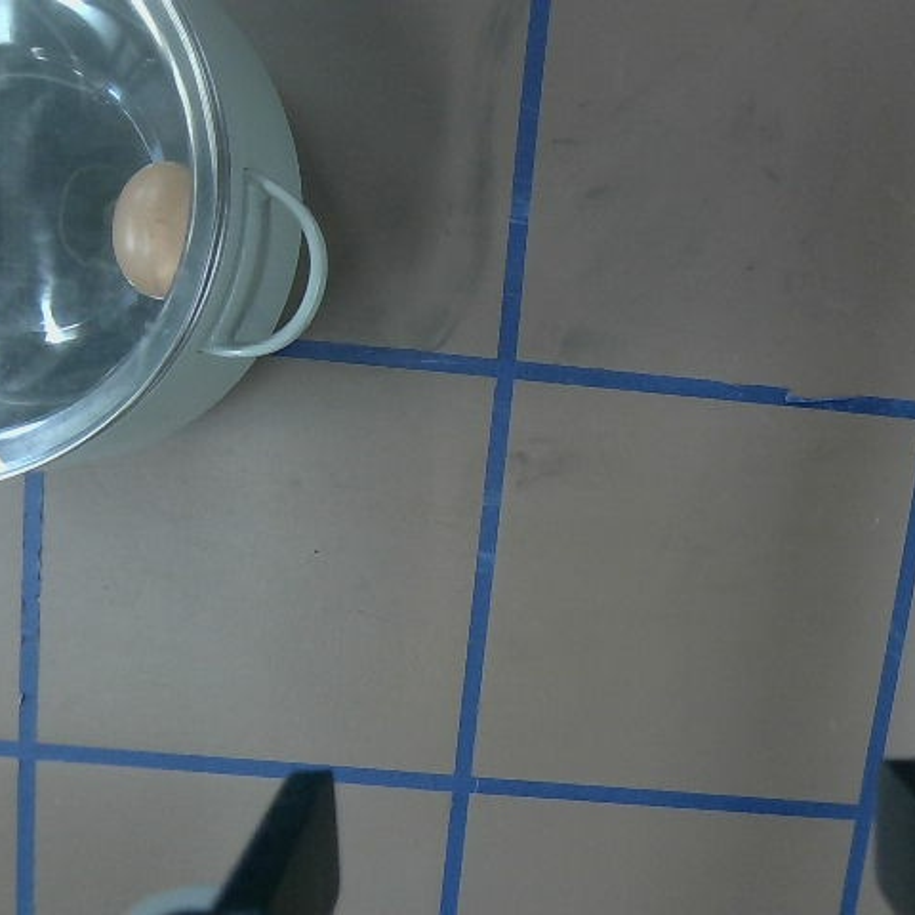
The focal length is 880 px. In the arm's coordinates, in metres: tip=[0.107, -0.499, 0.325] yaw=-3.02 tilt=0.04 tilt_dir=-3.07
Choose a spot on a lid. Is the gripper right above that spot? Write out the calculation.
Lid: at (52, 100)
Going straight down, the gripper lands at: (535, 508)
Offset right in the picture ≈ -0.221 m
Offset up in the picture ≈ 0.204 m
Picture right, in the arm's axes = (cos(yaw), sin(yaw)) = (cos(-3.02), sin(-3.02)) = (-0.993, -0.121)
Picture up, in the arm's axes = (-sin(yaw), cos(yaw)) = (0.121, -0.993)
Move = offset right * picture right + offset up * picture up = -0.221 * (-0.993, -0.121) + 0.204 * (0.121, -0.993) = (0.244, -0.176) m
New position = tip + move = (0.107, -0.499) + (0.244, -0.176) = (0.351, -0.675) m
Length of the move = sqrt(0.244^2 + (-0.176)^2) = 0.301 m
Lined up (within 0.02 m)? 0.301 >= 0.02, so no
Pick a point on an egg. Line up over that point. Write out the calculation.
Egg: at (153, 210)
Going straight down, the gripper lands at: (535, 508)
Offset right in the picture ≈ -0.165 m
Offset up in the picture ≈ 0.148 m
Picture right, in the arm's axes = (cos(yaw), sin(yaw)) = (cos(-3.02), sin(-3.02)) = (-0.993, -0.121)
Picture up, in the arm's axes = (-sin(yaw), cos(yaw)) = (0.121, -0.993)
Move = offset right * picture right + offset up * picture up = -0.165 * (-0.993, -0.121) + 0.148 * (0.121, -0.993) = (0.182, -0.127) m
New position = tip + move = (0.107, -0.499) + (0.182, -0.127) = (0.289, -0.626) m
Length of the move = sqrt(0.182^2 + (-0.127)^2) = 0.222 m
Lined up already (within 0.02 m)? 0.222 >= 0.02, so no
